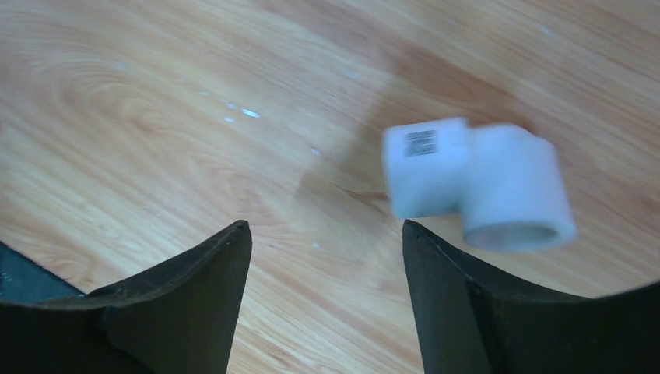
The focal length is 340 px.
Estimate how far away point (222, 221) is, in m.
0.199
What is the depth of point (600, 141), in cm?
12.8
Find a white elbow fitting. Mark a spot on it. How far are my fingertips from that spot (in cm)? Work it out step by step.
Where the fingertips would meet: at (313, 225), depth: about 14.9 cm
White elbow fitting: at (479, 173), depth: about 12.2 cm
Ahead = object depth - fingertip depth = 12.2 - 14.9 = -2.7 cm
Right of the fingertips: about 6.2 cm
Down from the fingertips: about -2.2 cm
Distance = sqrt(ahead^2 + right^2 + down^2) = sqrt((-2.7)^2 + 6.2^2 + (-2.2)^2) = 7.1 cm
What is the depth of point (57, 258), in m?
0.264
